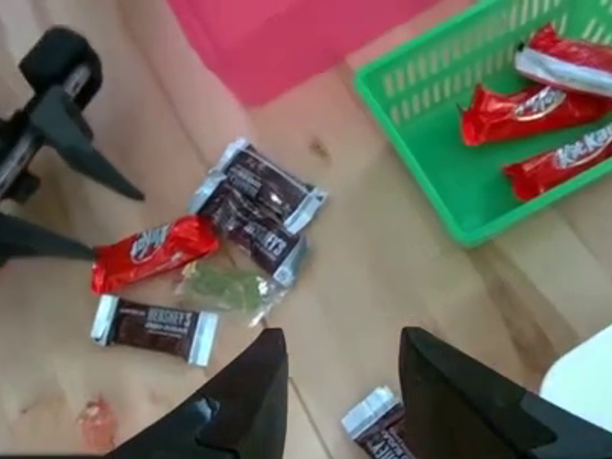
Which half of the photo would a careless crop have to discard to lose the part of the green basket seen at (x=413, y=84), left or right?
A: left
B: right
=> B
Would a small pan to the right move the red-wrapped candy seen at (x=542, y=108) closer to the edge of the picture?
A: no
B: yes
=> A
